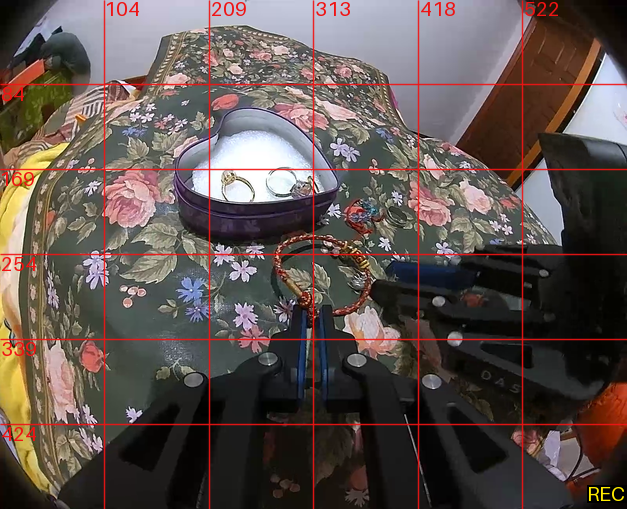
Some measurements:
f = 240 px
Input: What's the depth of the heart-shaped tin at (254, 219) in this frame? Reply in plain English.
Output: The distance between the lens and the heart-shaped tin at (254, 219) is 12.9cm.
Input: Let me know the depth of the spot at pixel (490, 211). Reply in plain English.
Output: The z-distance from the camera to the spot at pixel (490, 211) is 21.6cm.
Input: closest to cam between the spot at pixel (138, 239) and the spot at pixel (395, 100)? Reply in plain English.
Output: In this photo, of the spot at pixel (138, 239) and the spot at pixel (395, 100), the one closer to the camera is the spot at pixel (138, 239).
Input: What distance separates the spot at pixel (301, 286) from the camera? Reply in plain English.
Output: Looking through the camera, the spot at pixel (301, 286) is about 13.3cm away.
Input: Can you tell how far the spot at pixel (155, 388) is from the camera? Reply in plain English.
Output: The depth of the spot at pixel (155, 388) is 7.3cm.
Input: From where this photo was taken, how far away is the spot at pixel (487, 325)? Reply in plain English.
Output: The camera's distance to the spot at pixel (487, 325) comes out to 8.5cm.
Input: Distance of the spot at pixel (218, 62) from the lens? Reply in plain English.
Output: The picture puts the spot at pixel (218, 62) at a depth of 40.5cm.
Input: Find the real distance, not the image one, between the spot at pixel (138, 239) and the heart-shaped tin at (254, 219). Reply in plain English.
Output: A string stretched from the spot at pixel (138, 239) to the heart-shaped tin at (254, 219) would measure 7.4cm.
